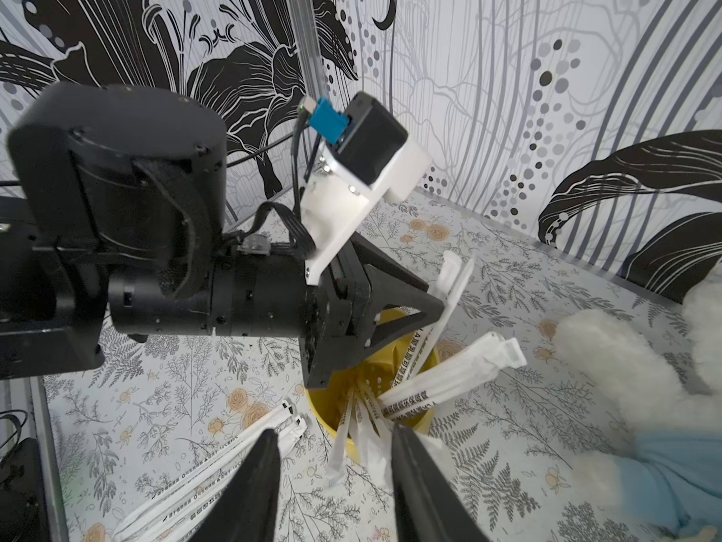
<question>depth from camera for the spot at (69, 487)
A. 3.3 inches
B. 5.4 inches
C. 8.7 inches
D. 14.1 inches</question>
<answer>D</answer>
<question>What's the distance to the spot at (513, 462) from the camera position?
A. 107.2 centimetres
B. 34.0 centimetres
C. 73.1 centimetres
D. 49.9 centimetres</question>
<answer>B</answer>
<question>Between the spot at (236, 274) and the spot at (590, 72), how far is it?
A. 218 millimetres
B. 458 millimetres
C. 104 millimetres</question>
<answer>B</answer>
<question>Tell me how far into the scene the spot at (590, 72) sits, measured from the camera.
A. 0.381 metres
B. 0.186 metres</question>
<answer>A</answer>
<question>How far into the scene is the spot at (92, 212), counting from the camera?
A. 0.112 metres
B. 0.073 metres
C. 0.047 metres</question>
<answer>A</answer>
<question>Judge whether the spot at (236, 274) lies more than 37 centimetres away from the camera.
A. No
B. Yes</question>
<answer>A</answer>
